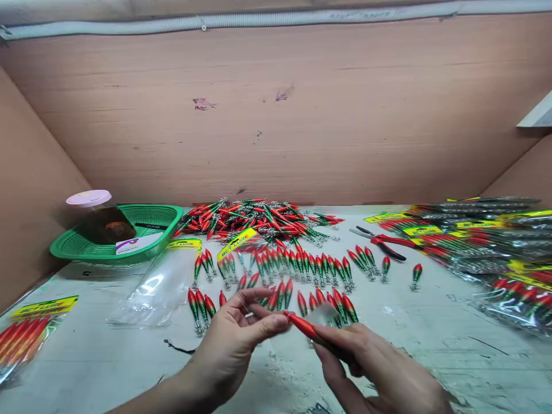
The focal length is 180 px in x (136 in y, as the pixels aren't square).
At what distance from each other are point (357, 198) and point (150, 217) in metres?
0.68

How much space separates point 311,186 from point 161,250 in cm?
48.0

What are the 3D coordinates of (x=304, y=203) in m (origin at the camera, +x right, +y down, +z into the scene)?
(0.087, -0.016, 0.613)

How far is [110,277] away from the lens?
35.5 cm

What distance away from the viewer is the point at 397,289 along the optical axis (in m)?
0.42

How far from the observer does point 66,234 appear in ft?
1.23

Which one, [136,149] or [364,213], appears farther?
[364,213]

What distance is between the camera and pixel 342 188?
592mm

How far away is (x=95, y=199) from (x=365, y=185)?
0.72m

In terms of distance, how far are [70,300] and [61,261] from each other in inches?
6.47

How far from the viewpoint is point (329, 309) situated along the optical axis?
1.147 ft

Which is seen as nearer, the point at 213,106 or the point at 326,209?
the point at 213,106

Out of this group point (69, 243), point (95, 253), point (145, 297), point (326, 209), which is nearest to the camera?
point (145, 297)

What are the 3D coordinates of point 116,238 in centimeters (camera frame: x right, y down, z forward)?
(-45.7, 12.0, 44.3)

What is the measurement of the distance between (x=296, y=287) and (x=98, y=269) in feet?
1.56

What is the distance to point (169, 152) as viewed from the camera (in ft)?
1.41

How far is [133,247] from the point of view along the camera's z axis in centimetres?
41.2

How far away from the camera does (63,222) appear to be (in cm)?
37.2

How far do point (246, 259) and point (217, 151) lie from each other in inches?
14.62

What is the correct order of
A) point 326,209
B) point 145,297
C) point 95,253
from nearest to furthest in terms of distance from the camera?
point 145,297, point 95,253, point 326,209

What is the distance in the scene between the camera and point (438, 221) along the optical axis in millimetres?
608

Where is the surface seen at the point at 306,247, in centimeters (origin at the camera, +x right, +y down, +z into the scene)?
(7.7, 14.2, 50.2)
